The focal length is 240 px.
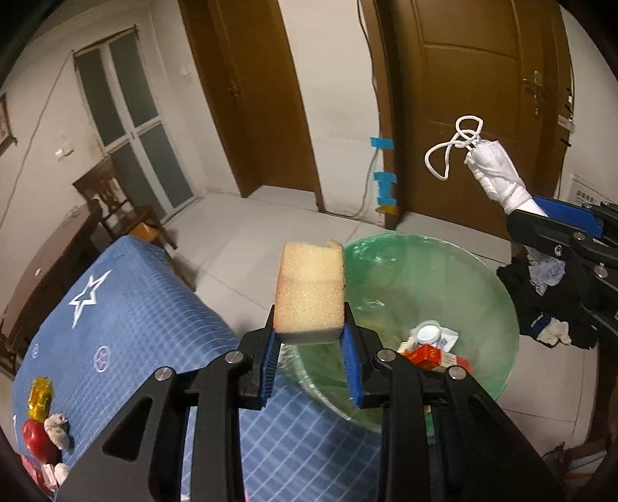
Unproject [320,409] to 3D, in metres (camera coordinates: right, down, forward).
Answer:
(0.007, 0.115, 0.151)

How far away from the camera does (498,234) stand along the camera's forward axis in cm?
115.8

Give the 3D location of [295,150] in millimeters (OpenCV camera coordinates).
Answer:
(-118, -812, 1700)

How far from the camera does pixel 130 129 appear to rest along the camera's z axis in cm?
149.6

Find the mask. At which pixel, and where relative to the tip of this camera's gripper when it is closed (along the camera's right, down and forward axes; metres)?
(498, 178), offset (0.114, -0.082, -0.025)

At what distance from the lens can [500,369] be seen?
0.535ft

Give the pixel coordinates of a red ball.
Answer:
(37, 440)

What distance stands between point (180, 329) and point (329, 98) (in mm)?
1245

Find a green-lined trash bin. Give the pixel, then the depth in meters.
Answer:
(479,278), 0.243 meters

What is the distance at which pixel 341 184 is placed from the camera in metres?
1.415

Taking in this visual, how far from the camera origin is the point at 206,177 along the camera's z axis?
2309 mm

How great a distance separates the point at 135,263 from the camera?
359 millimetres

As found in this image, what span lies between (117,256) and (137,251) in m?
0.079

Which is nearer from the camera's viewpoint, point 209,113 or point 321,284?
point 321,284

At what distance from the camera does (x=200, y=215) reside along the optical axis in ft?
6.851

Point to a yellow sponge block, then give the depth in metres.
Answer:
[311,294], 0.111 metres

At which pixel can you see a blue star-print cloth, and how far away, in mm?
(128, 321), 254 mm

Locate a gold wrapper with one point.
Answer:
[41, 394]

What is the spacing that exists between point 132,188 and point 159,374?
8.073 ft

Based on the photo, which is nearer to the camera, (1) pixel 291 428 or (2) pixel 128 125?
(1) pixel 291 428

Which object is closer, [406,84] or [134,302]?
[134,302]

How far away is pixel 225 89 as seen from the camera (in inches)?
59.48

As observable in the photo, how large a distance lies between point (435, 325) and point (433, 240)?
5.03 inches
